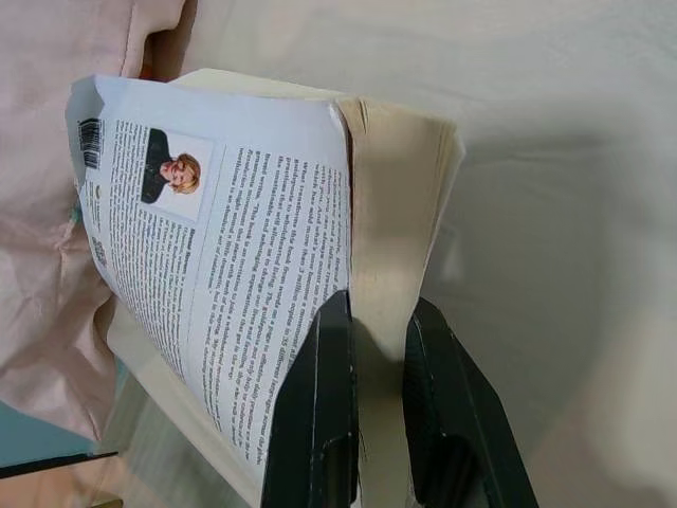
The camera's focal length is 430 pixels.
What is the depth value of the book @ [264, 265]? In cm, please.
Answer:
12.3 cm
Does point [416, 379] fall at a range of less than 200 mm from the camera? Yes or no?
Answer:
Yes
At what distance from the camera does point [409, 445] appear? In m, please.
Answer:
0.079 m
